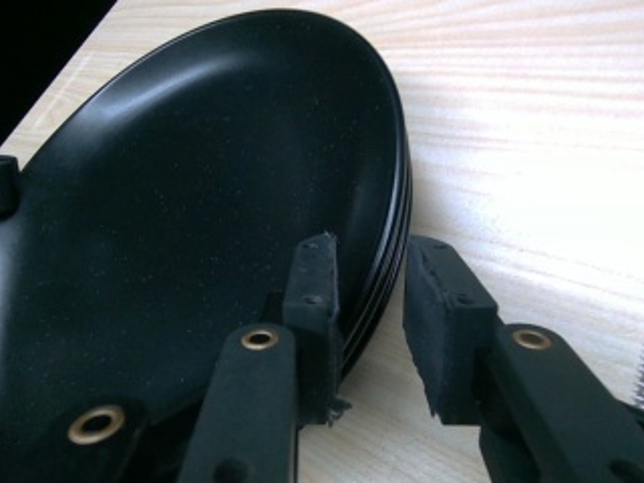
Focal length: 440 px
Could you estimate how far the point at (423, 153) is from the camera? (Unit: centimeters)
18.1
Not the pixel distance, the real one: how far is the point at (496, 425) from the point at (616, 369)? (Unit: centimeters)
7.4
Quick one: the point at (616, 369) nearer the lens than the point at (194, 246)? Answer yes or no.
Yes
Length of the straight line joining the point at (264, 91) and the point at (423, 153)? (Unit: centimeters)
7.9
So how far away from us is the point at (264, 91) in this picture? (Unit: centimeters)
20.2
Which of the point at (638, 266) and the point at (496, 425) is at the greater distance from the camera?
point at (638, 266)
